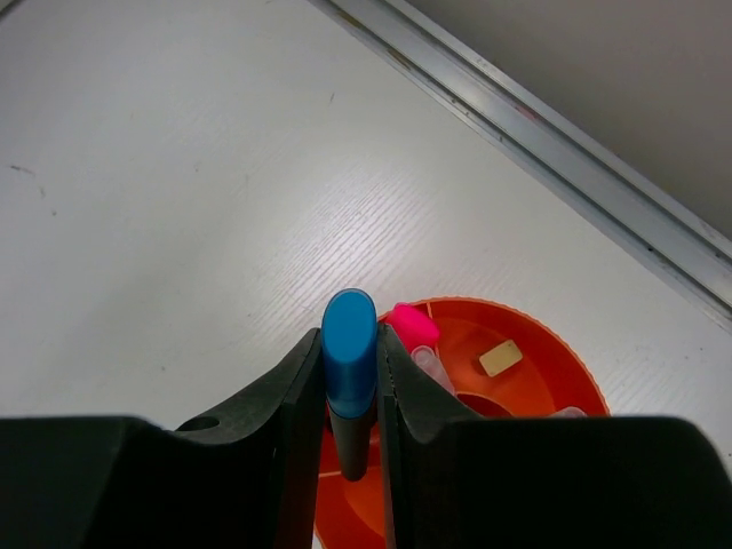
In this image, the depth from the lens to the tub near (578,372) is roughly 220 millimetres.
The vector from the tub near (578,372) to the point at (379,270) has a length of 150 millimetres.
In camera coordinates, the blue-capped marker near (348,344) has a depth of 121 millimetres.
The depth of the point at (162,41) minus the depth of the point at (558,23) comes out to 67 millimetres.
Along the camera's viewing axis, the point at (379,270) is 324 millimetres out.
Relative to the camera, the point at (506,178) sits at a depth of 331 millimetres.
